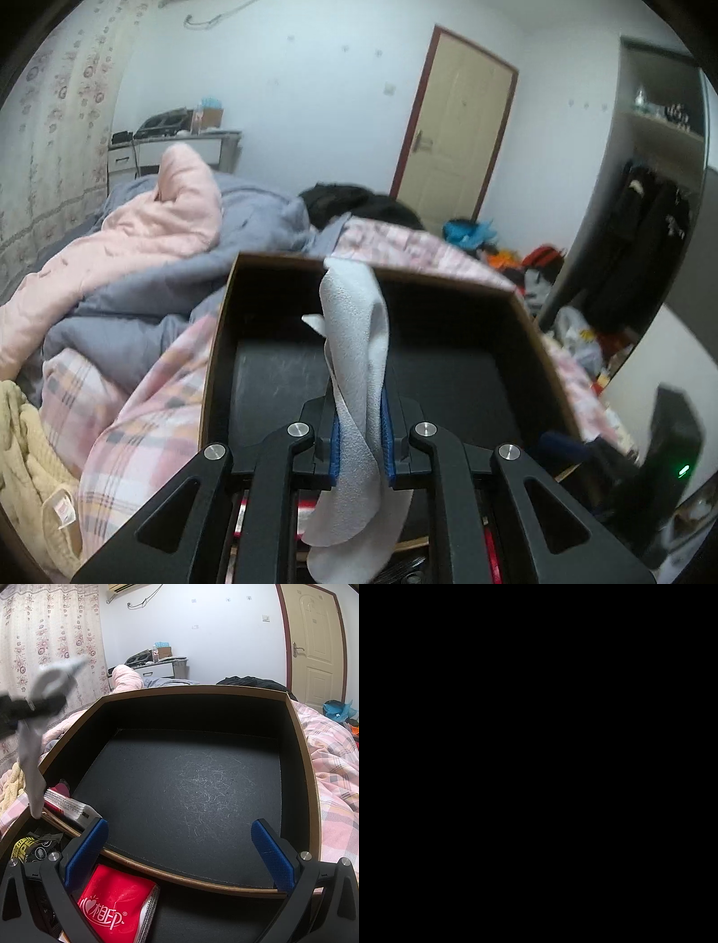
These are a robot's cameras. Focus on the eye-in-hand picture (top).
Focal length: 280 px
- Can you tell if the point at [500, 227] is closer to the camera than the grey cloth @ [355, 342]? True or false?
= False
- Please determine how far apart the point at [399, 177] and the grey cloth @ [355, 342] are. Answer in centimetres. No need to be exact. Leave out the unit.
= 222
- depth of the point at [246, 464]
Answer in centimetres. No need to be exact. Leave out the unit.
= 6
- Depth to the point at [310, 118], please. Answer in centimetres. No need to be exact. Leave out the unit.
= 163
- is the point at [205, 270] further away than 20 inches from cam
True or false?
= False
